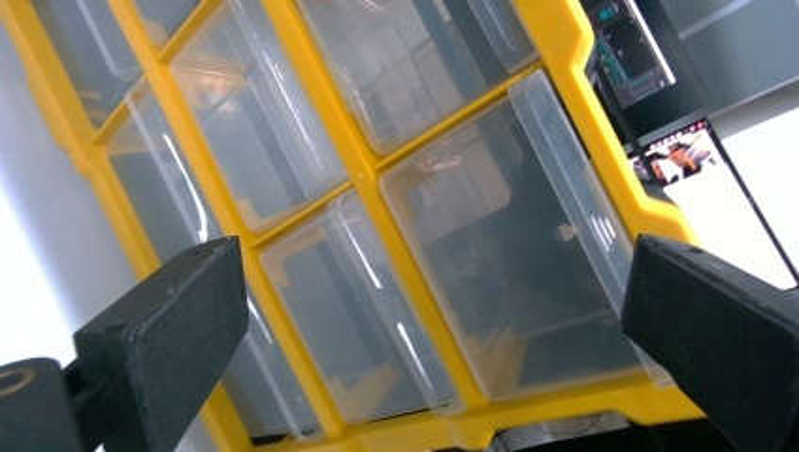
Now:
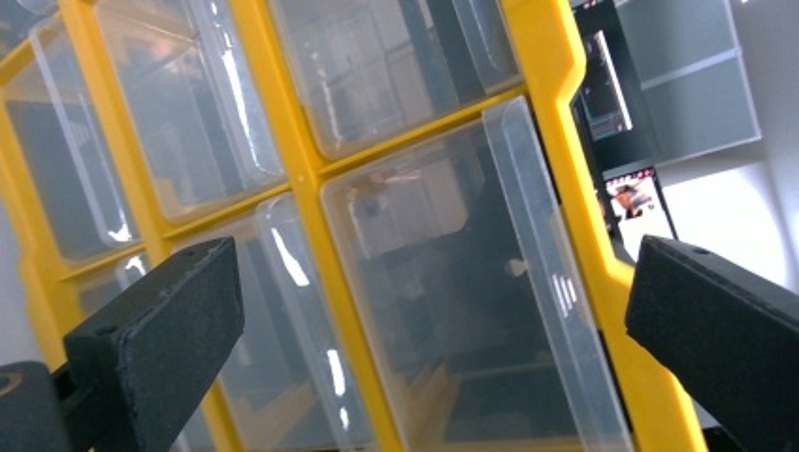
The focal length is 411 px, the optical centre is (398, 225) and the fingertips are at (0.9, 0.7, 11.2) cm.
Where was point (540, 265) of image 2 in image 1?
[578, 210]
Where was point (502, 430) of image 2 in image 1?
[569, 370]
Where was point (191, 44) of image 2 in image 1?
[244, 80]
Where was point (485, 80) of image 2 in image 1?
[506, 62]
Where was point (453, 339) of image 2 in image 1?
[516, 306]
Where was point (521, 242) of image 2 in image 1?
[558, 193]
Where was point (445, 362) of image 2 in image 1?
[511, 325]
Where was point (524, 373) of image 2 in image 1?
[583, 324]
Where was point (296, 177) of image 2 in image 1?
[357, 175]
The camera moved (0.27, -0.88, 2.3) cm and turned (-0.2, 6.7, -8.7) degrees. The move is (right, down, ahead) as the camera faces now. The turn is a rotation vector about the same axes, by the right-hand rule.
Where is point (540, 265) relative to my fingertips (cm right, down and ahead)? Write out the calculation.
Same point in image 1: (578, 210)
Lens distortion: small
Without the rotation = (578, 210) rotated by (0.2, -6.7, 8.7) degrees = (524, 232)
Parallax in y = 232 - 265 = -33 px
Pixels from centre = 232 - 225 = 7 px
Depth = (focal length · move down - pixels from centre · move ahead) / parallax = (411 · (-0.88) - 7 · 2.3) / (-33) = (-361.68 - 16.1) / (-33) = -377.78 / (-33) = 11.4 cm
Right of the camera = (x - centre x) · depth / focal length = (540 - 398) · 11.4 / 411 = 3.9 cm
Down from the camera = (y - centre y) · depth / focal length = (265 - 225) · 11.4 / 411 = 1.1 cm
From the fingertips = (right, down, depth) - fingertips = (3.9, 1.1, 11.4) - (0.9, 0.7, 11.2) = (3.0, 0.4, 0.2) cm
Between the fingers? maybe
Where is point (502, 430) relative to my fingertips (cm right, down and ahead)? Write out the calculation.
Same point in image 1: (569, 370)
Lens distortion: small
Without the rotation = (569, 370) rotated by (0.2, -6.7, 8.7) degrees = (493, 383)
Parallax in y = 383 - 430 = -47 px
Pixels from centre = 383 - 225 = 158 px
Depth = (focal length · move down - pixels from centre · move ahead) / parallax = (411 · (-0.88) - 158 · 2.3) / (-47) = (-361.68 - 363.4) / (-47) = -725.08 / (-47) = 15.4 cm
Right of the camera = (x - centre x) · depth / focal length = (502 - 398) · 15.4 / 411 = 3.9 cm
Down from the camera = (y - centre y) · depth / focal length = (430 - 225) · 15.4 / 411 = 7.7 cm
From the fingertips = (right, down, depth) - fingertips = (3.9, 7.7, 15.4) - (0.9, 0.7, 11.2) = (3.0, 7.0, 4.2) cm
Between the fingers? no
